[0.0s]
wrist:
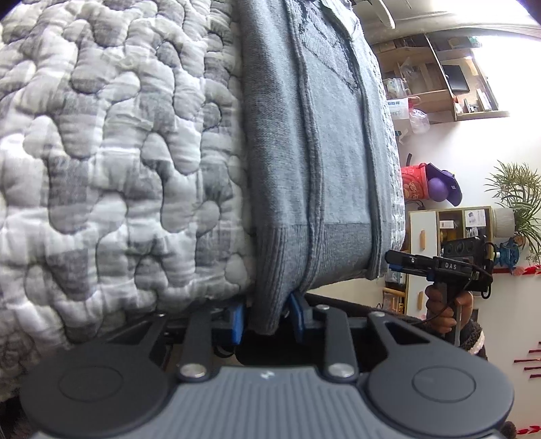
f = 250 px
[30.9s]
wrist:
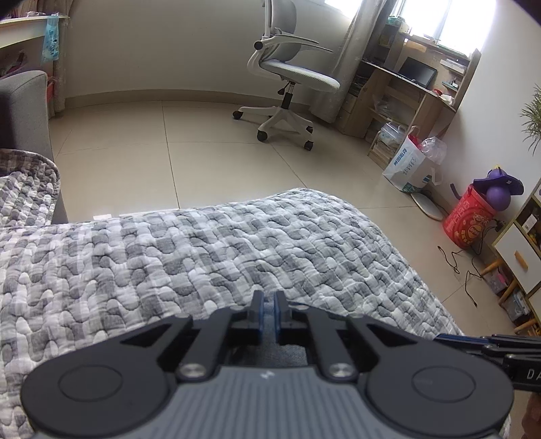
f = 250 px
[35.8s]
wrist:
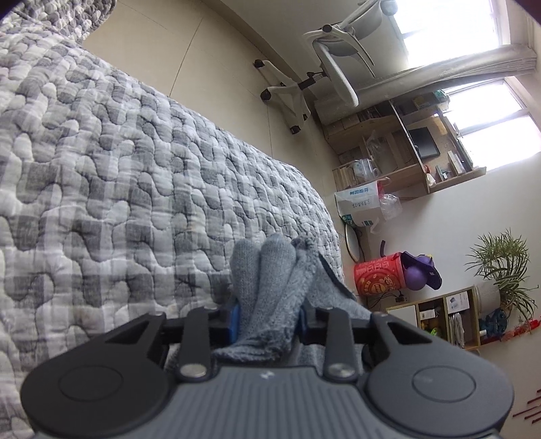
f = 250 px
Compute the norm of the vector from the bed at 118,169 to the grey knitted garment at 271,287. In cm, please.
About 11.7 cm
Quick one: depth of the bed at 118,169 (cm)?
About 13.5 cm
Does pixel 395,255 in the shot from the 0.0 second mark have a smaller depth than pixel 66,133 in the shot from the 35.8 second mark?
Nope
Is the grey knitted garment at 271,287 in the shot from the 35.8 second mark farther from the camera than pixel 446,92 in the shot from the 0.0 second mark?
Nope
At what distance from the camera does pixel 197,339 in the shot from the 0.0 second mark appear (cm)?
About 7.3 cm
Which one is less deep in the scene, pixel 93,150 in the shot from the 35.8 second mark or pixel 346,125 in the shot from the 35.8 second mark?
Pixel 93,150 in the shot from the 35.8 second mark
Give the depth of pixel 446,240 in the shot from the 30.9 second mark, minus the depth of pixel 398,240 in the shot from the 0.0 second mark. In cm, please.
84.7 cm
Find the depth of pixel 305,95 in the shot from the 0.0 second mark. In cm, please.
About 15.2 cm
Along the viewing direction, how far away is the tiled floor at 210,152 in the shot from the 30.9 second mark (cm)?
About 114.7 cm
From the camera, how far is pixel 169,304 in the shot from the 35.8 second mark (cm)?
About 13.9 cm
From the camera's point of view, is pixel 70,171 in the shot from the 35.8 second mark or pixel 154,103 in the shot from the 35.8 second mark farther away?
Pixel 154,103 in the shot from the 35.8 second mark
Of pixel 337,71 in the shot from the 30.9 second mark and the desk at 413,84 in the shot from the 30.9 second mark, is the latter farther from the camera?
Nope
